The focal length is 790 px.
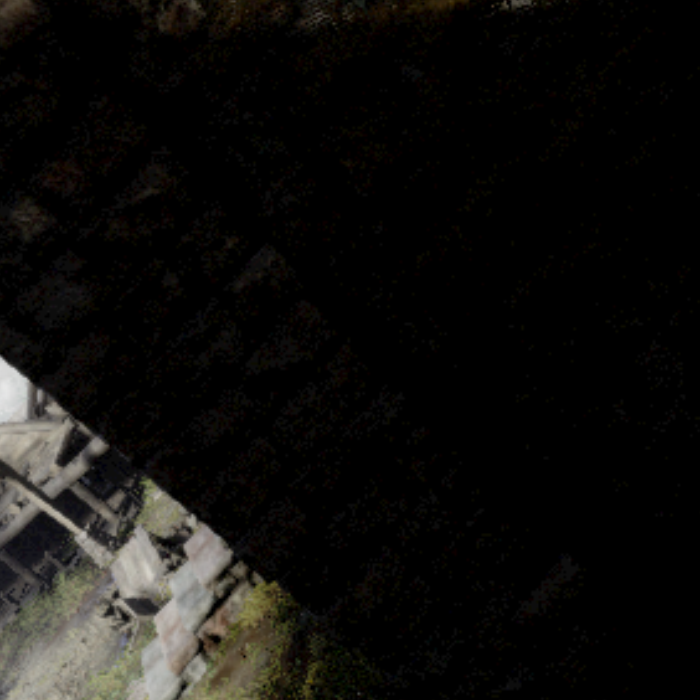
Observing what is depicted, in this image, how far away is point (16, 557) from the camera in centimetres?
2700

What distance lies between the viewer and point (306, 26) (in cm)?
464

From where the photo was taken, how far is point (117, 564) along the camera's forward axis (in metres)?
19.2

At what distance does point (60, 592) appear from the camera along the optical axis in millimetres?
23586
